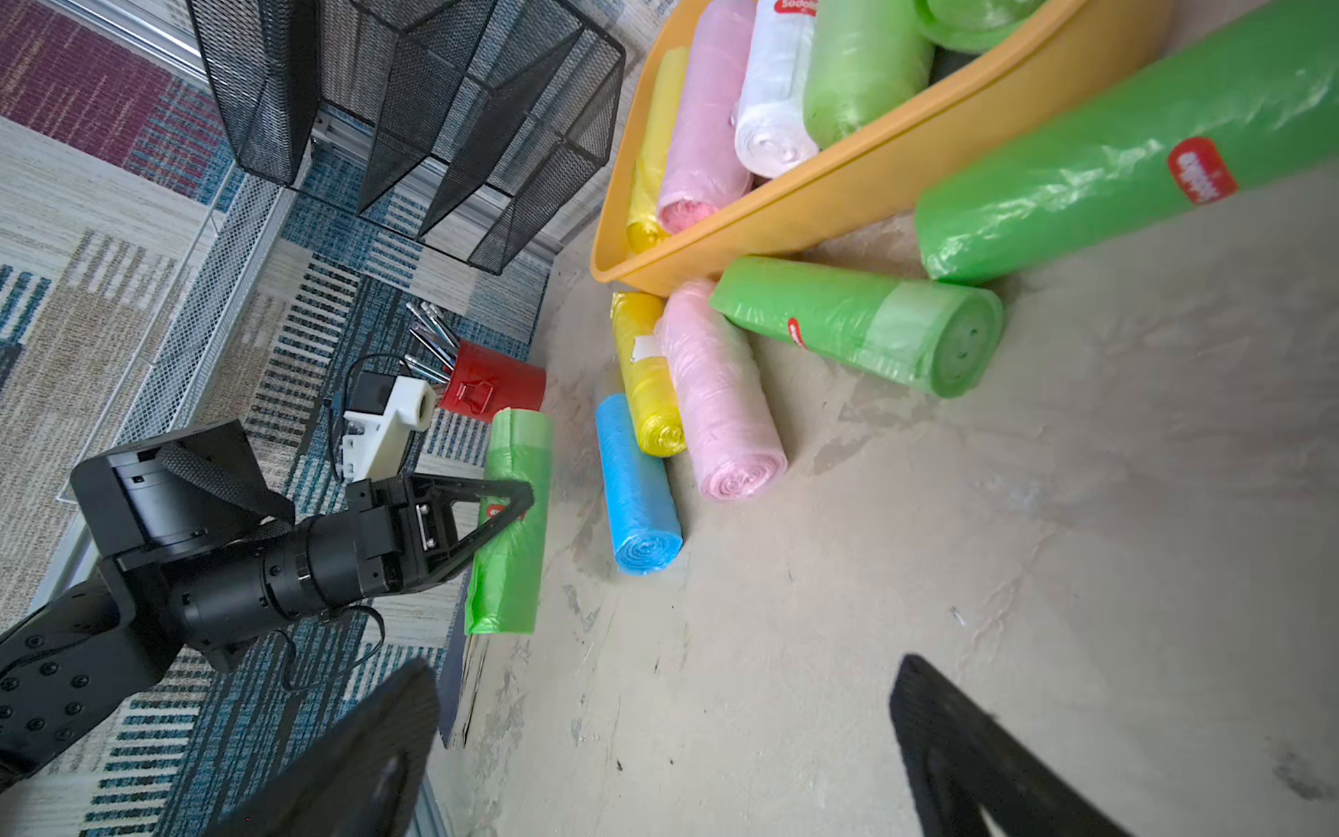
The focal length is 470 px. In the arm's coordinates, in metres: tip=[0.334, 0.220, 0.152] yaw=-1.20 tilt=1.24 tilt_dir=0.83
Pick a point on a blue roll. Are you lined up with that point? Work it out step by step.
Blue roll: pixel (644, 518)
Spot straight below the gripper: (974, 705)
Offset right in the picture: about -0.159 m
Offset up in the picture: about 0.102 m
Picture right, in the arm's axes = (cos(yaw), sin(yaw)) = (cos(-1.20), sin(-1.20)) = (0.362, -0.932)
Picture up, in the arm's axes = (-sin(yaw), cos(yaw)) = (0.932, 0.362)
Move = offset right * picture right + offset up * picture up = -0.159 * (0.362, -0.932) + 0.102 * (0.932, 0.362) = (0.038, 0.185) m
New position = tip + move = (0.334, 0.220) + (0.038, 0.185) = (0.372, 0.405) m
Distance to move = sqrt(0.038^2 + 0.185^2) = 0.189 m
Lined up (within 0.02 m)? 0.189 >= 0.02, so no
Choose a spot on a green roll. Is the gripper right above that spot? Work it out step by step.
Green roll: pixel (1053, 210)
Spot straight below the gripper: (974, 705)
Offset right in the picture: about 0.085 m
Offset up in the picture: about 0.135 m
Picture right, in the arm's axes = (cos(yaw), sin(yaw)) = (cos(-1.20), sin(-1.20)) = (0.362, -0.932)
Picture up, in the arm's axes = (-sin(yaw), cos(yaw)) = (0.932, 0.362)
Move = offset right * picture right + offset up * picture up = 0.085 * (0.362, -0.932) + 0.135 * (0.932, 0.362) = (0.157, -0.030) m
New position = tip + move = (0.334, 0.220) + (0.157, -0.030) = (0.491, 0.190) m
Distance to move = sqrt(0.157^2 + (-0.030)^2) = 0.160 m
Lined up (within 0.02 m)? 0.160 >= 0.02, so no
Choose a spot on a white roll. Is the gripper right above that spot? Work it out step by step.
White roll: pixel (774, 144)
Spot straight below the gripper: (974, 705)
Offset right in the picture: about 0.011 m (as if seen from straight overhead; perspective puts the point's pixel left of the landing spot)
Offset up in the picture: about 0.229 m
Picture right, in the arm's axes = (cos(yaw), sin(yaw)) = (cos(-1.20), sin(-1.20)) = (0.362, -0.932)
Picture up, in the arm's axes = (-sin(yaw), cos(yaw)) = (0.932, 0.362)
Move = offset right * picture right + offset up * picture up = 0.011 * (0.362, -0.932) + 0.229 * (0.932, 0.362) = (0.217, 0.073) m
New position = tip + move = (0.334, 0.220) + (0.217, 0.073) = (0.551, 0.293) m
Distance to move = sqrt(0.217^2 + 0.073^2) = 0.229 m
Lined up (within 0.02 m)? 0.229 >= 0.02, so no
